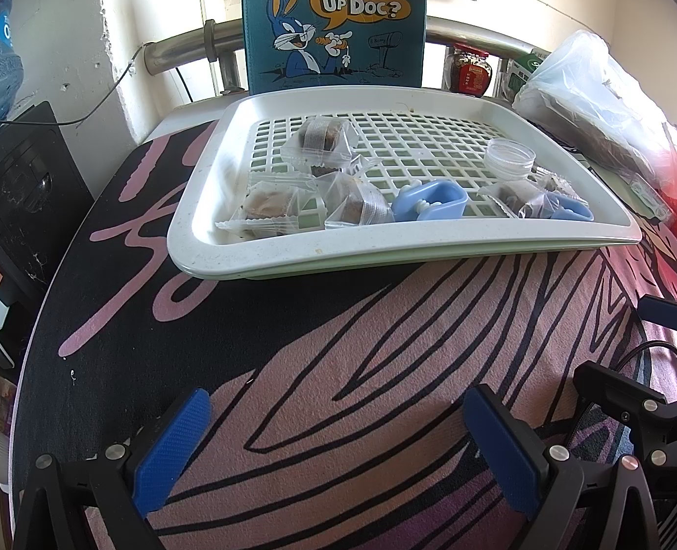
(1) How far does the camera sit from the white slotted tray at (x=431, y=247)? Measure in meters.
Solution: approx. 0.115 m
(2) How far does the camera sit from pixel (x=223, y=526)? Measure in meters.
Solution: approx. 0.074 m
(3) How far does the camera sit from pixel (x=88, y=398)? Measure in meters.
Solution: approx. 0.100 m
(4) How far does the camera sit from pixel (x=565, y=188)? Measure in meters.
Solution: approx. 0.171 m
(5) How far does the camera sit from pixel (x=454, y=193)? Measure in meters.
Solution: approx. 0.149 m
(6) How far does the camera sit from pixel (x=414, y=148)? Measure in meters.
Solution: approx. 0.229 m
(7) Depth to pixel (x=409, y=164), please. Measure in meters.
Solution: approx. 0.209 m
